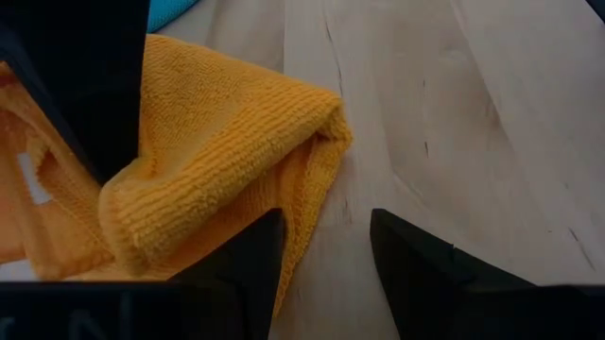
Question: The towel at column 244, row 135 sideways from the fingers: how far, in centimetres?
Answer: left: 3.0 cm

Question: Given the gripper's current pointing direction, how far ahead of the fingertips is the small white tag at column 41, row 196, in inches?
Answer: about 0.5 in

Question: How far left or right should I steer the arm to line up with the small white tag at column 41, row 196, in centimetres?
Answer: left: 11.6 cm

